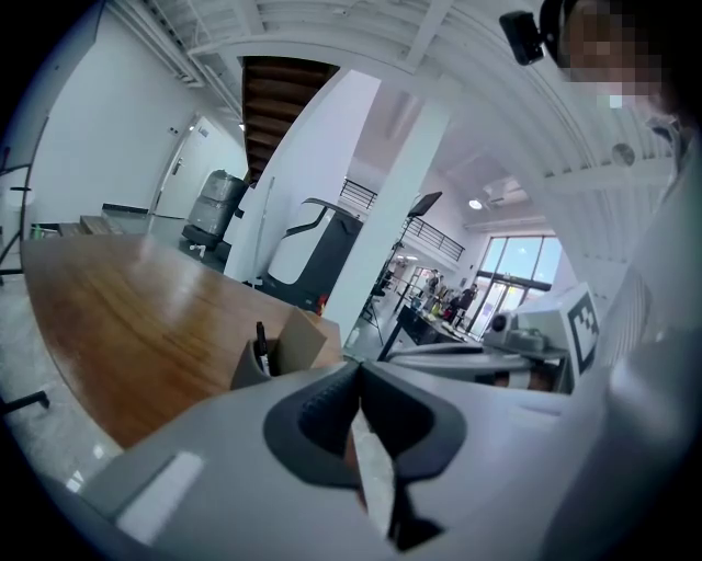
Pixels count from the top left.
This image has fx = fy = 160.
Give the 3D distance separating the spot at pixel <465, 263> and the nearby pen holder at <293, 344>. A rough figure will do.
28 feet.
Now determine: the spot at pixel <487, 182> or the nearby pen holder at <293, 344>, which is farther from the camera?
The spot at pixel <487, 182>.
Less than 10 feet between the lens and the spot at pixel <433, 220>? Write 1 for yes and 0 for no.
0
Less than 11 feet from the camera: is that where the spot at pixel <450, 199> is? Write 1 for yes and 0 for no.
0
